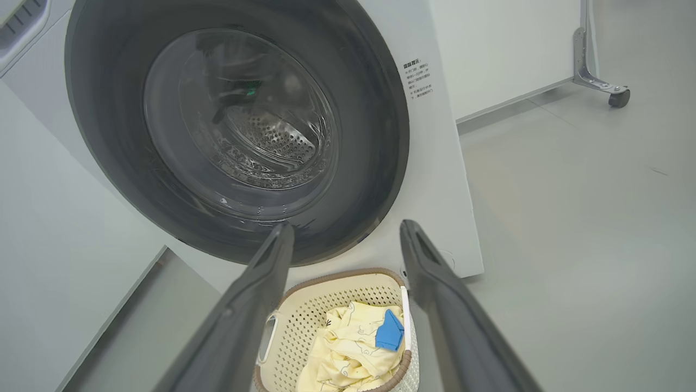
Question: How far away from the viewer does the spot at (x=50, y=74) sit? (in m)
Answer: 0.353 meters

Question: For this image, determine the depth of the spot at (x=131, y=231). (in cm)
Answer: 114.5 centimeters

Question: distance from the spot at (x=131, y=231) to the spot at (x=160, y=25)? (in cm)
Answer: 114.7 centimeters

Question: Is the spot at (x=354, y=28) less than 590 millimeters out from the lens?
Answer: Yes

